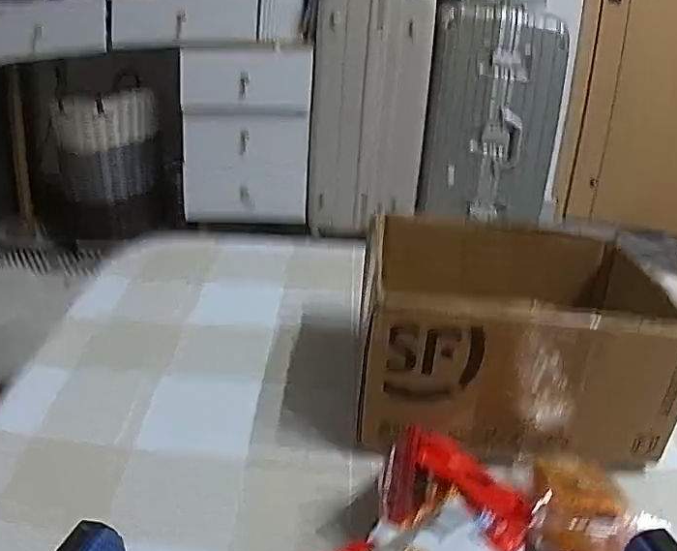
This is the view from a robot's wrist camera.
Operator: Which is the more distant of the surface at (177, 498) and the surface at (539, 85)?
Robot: surface at (539, 85)
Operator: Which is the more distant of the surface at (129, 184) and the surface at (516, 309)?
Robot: surface at (129, 184)
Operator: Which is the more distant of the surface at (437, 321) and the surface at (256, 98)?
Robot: surface at (256, 98)
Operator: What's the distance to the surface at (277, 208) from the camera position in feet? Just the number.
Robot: 7.2
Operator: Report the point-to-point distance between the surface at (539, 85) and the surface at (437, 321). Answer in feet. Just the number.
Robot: 5.6
